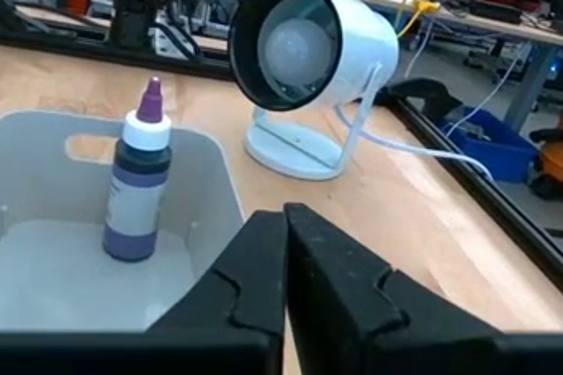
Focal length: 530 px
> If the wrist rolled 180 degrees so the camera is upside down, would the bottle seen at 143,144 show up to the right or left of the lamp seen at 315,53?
Right
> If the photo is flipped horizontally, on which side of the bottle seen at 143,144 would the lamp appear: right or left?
Left
